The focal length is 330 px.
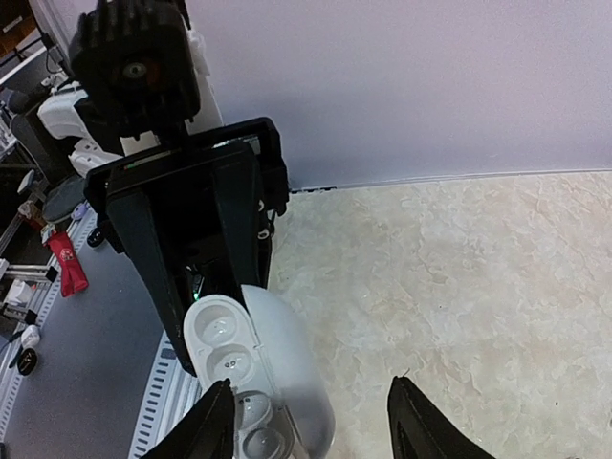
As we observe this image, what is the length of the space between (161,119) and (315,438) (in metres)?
0.117

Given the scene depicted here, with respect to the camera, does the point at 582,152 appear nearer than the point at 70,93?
No

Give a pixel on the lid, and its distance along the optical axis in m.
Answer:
(288,368), 0.090 m

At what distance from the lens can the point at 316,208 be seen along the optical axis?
0.507m

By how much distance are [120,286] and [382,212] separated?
1.496 feet

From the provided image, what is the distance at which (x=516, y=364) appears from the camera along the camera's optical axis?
28.2cm

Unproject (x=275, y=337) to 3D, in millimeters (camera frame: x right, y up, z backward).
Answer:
(-10, -33, -95)

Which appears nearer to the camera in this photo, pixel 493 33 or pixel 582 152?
pixel 493 33

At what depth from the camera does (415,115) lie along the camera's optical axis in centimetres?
45.3

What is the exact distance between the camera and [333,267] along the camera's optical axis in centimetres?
42.9

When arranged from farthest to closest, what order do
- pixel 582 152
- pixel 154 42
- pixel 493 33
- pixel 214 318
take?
pixel 582 152
pixel 493 33
pixel 214 318
pixel 154 42

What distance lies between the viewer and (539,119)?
16.29 inches

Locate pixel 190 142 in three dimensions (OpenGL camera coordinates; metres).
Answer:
(-0.056, 0.041, -0.147)

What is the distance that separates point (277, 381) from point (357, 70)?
428 millimetres

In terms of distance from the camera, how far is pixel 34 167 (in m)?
1.605

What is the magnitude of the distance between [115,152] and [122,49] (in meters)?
0.193

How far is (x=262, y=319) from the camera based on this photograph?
0.323ft

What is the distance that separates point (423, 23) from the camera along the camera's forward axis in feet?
1.144
